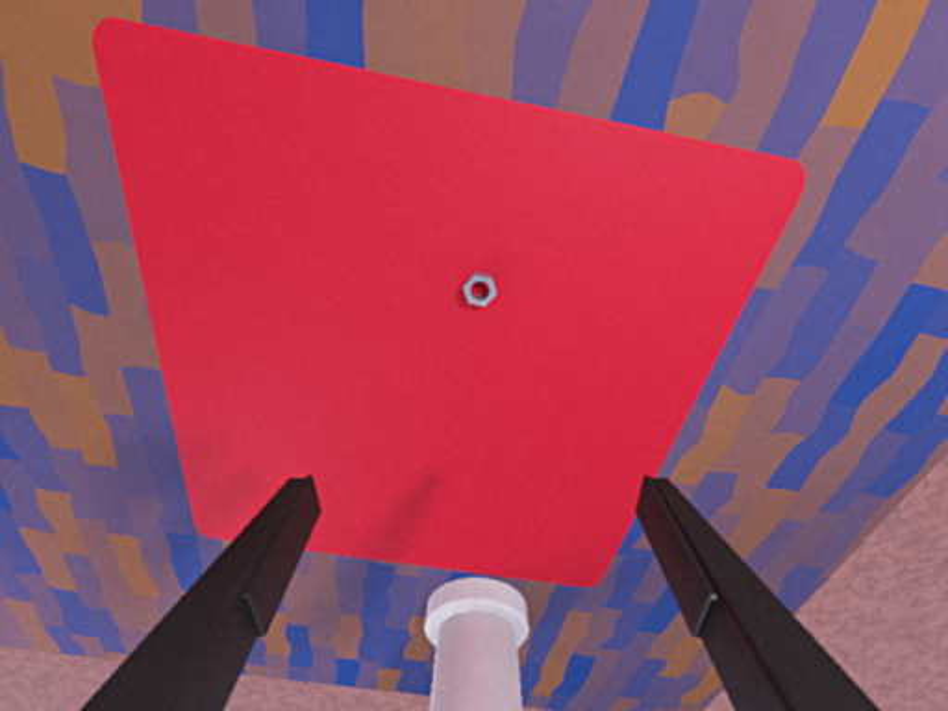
(1) the nut relative to the jaws, all three axes please
Round it. Say it as you would aloud.
Solution: Left zero centimetres; up two centimetres; forward twelve centimetres.
(2) Approach-axis distance from fingertips to the spot at (x=432, y=326), please. Round it. Say it as you would aloud.
Solution: Thirteen centimetres.
(3) Alignment to the spot at (x=432, y=326), two components please: lateral and vertical. Round it. Say it as you would aloud.
Solution: Left three centimetres; up zero centimetres.
(4) Tell me how much farther the gripper must advance to line up with the spot at (x=23, y=545). Round it. Say it as you would aloud.
Solution: Thirteen centimetres.
